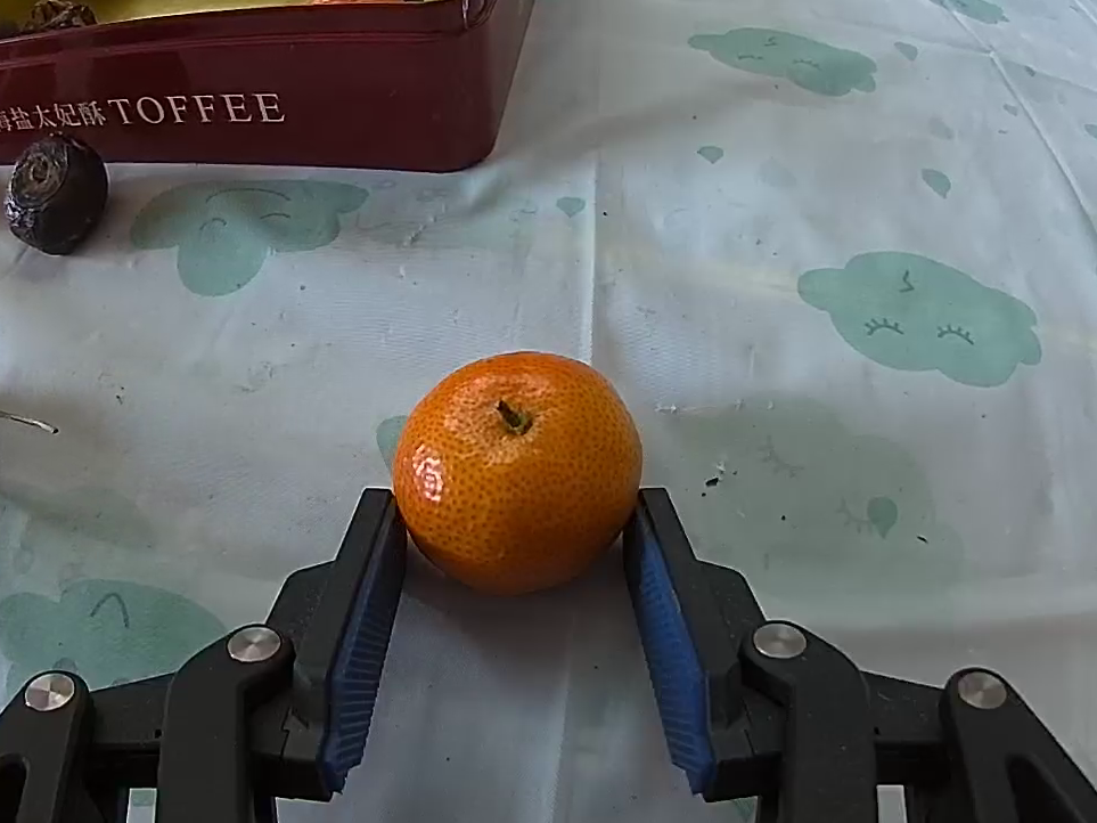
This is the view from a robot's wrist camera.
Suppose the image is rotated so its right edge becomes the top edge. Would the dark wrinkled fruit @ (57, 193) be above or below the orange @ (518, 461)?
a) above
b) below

b) below

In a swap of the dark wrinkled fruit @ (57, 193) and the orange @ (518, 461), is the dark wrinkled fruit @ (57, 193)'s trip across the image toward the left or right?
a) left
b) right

b) right

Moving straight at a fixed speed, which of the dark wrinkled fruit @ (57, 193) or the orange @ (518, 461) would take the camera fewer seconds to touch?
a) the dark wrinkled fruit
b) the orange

b) the orange

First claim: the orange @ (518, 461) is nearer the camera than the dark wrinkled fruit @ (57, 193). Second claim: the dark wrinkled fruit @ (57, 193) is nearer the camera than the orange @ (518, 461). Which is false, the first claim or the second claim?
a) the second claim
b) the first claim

a) the second claim

